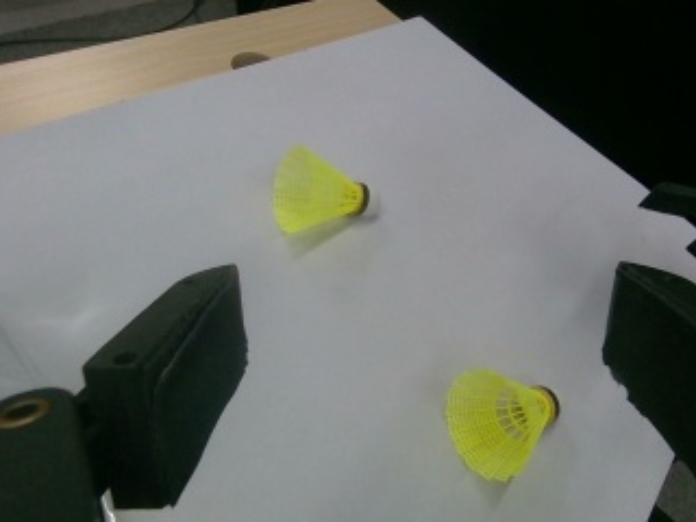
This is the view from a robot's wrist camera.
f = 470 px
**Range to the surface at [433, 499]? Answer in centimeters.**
27.9 cm

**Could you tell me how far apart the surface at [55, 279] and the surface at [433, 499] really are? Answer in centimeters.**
26.9 cm

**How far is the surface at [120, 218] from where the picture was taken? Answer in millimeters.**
340 mm

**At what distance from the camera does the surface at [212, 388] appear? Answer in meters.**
0.082 m

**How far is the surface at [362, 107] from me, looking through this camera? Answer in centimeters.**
47.4 cm

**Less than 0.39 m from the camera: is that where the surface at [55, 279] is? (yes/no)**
yes

